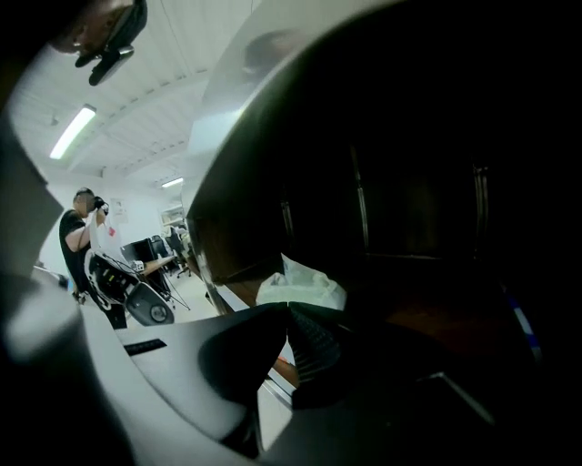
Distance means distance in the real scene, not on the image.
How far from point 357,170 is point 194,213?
0.514 meters

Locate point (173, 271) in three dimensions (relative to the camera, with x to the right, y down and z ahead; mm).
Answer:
(-3127, 1047, 2912)

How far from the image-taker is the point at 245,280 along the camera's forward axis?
421 mm

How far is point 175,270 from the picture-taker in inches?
115.96

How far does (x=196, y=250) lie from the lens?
0.397m

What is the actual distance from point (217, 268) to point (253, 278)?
0.134 m

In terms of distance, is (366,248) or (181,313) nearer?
(366,248)

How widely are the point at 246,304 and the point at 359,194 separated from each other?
44.5 centimetres

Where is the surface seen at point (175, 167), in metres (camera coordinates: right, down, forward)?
(-2.874, -1.597, 2.616)

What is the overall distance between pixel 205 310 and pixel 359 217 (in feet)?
6.525

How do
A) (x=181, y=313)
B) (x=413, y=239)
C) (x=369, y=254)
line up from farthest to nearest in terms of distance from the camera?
1. (x=181, y=313)
2. (x=369, y=254)
3. (x=413, y=239)

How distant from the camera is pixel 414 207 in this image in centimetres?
29.4

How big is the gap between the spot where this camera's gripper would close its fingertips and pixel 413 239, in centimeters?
41.0

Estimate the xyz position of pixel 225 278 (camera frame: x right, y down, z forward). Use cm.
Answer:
(-23.5, 16.6, 45.6)

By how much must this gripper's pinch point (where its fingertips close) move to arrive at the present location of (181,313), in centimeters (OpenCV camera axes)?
(-149.5, 106.2, 131.2)

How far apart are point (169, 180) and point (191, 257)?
153.16 inches

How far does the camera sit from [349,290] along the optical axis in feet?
0.935

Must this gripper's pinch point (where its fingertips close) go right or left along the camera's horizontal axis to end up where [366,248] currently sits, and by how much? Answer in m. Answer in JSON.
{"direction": "right", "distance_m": 0.259}

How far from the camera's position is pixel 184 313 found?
1.418 metres

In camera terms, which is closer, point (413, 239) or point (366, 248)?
point (413, 239)

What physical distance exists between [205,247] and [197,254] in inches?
1.43

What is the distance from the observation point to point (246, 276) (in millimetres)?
455

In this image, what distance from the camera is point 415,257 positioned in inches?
12.38

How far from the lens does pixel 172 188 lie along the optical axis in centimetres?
308.1

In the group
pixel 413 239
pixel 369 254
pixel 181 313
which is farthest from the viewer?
pixel 181 313

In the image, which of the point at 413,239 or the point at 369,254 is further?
the point at 369,254
